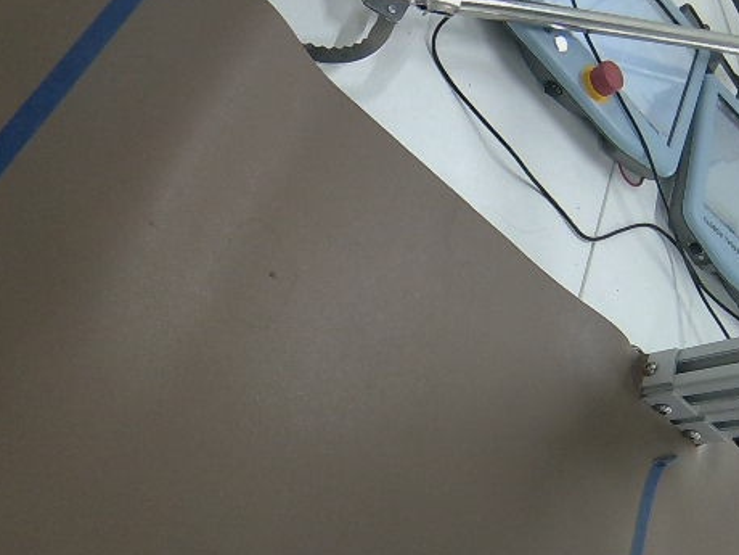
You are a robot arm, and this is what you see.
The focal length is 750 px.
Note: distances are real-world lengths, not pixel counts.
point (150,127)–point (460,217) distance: 18.3 centimetres
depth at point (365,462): 34.4 centimetres
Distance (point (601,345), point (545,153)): 25.6 centimetres
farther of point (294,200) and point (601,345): point (601,345)
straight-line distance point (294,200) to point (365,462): 12.9 centimetres
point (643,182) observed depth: 76.5 centimetres
